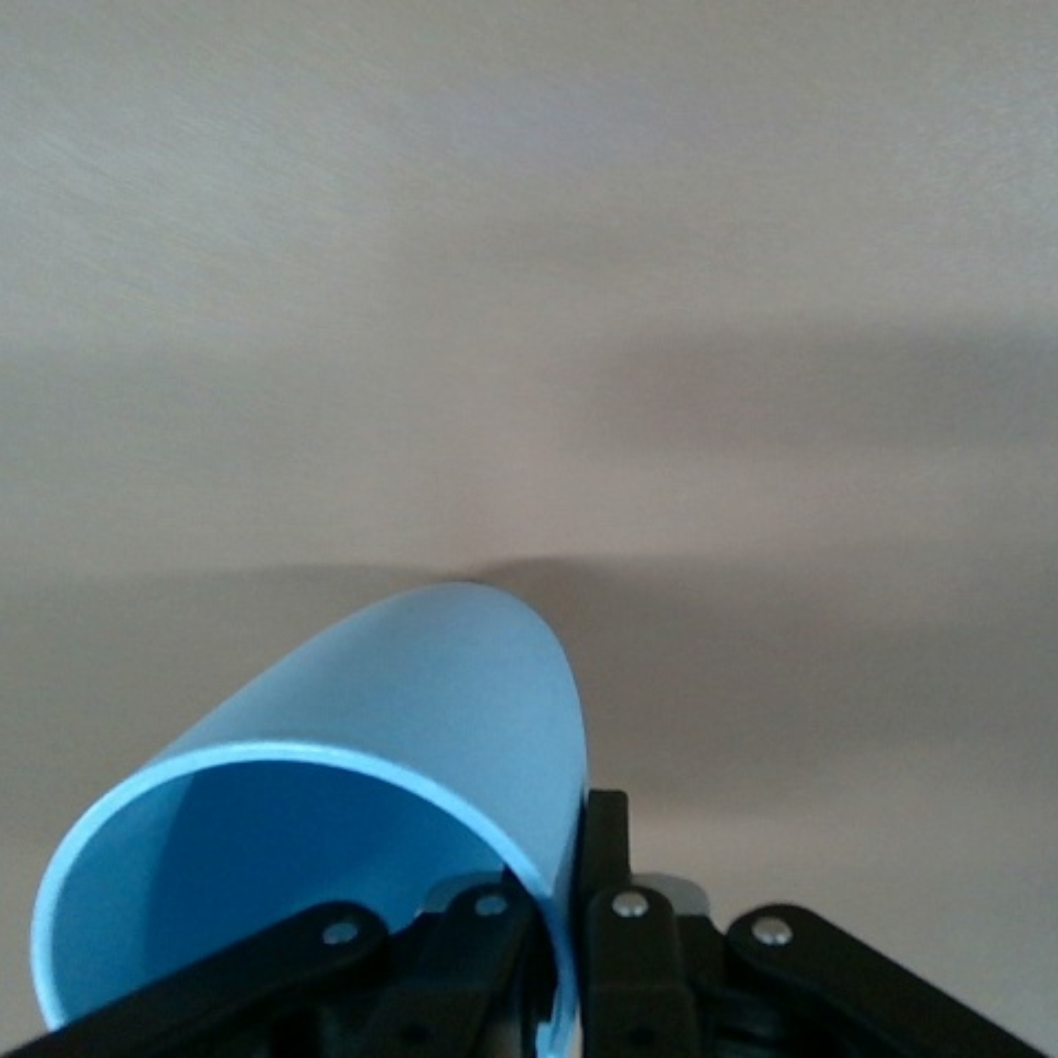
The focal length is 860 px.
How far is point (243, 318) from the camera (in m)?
0.207
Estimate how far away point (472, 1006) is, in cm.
9.1
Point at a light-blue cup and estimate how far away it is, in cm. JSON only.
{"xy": [402, 759], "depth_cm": 11.7}
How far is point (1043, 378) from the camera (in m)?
0.221
